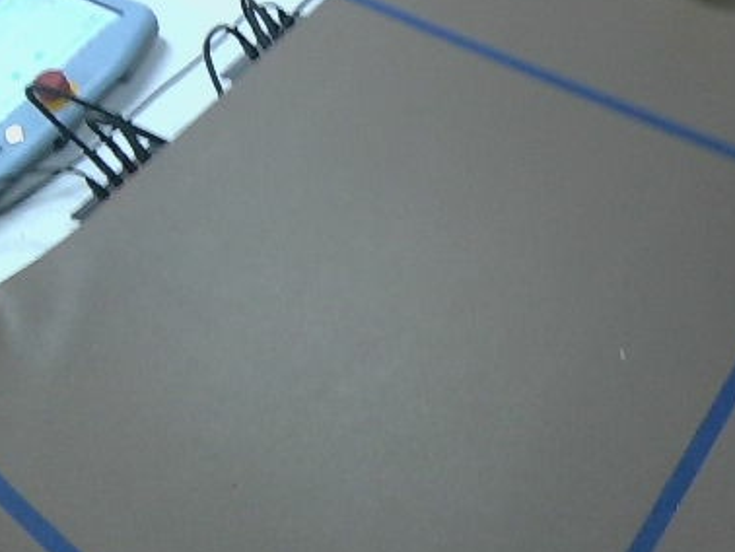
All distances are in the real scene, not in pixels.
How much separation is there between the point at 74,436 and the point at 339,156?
0.669 ft

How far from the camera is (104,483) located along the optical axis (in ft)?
1.53

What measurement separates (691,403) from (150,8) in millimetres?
521

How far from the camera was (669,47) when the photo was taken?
19.55 inches

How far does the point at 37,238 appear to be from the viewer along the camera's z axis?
1.934 ft

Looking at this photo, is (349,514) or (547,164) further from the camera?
(547,164)

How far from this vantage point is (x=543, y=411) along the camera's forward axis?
1.393ft

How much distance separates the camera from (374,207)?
1.639ft

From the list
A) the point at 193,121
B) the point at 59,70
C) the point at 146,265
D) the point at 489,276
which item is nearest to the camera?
the point at 489,276

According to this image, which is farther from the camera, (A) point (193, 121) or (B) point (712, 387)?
(A) point (193, 121)

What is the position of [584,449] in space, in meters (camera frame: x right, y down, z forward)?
(0.099, 0.079, 0.412)

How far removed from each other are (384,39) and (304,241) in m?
0.14

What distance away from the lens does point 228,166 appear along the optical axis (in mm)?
538

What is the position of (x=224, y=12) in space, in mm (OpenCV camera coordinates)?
(-112, -207, 707)

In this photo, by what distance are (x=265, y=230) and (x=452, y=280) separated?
0.11m

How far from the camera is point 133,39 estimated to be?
26.89 inches

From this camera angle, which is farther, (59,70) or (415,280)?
(59,70)

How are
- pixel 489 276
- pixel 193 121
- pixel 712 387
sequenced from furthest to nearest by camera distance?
pixel 193 121
pixel 489 276
pixel 712 387

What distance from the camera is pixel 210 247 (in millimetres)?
515

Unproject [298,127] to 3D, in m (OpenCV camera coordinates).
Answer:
(-0.041, -0.089, 0.538)

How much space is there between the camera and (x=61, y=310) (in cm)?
52.2

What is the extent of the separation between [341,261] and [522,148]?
4.63 inches

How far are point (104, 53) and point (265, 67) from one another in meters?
0.18
